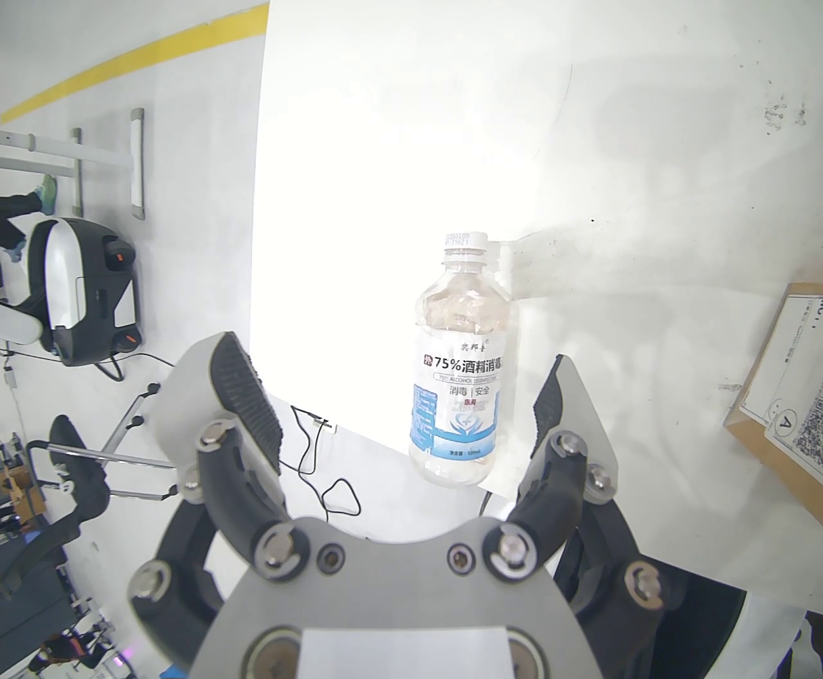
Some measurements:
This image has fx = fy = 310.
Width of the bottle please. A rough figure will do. 60 mm
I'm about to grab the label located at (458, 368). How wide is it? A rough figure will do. 60 mm
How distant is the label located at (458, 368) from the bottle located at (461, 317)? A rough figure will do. 34 mm
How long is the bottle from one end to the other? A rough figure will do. 174 mm
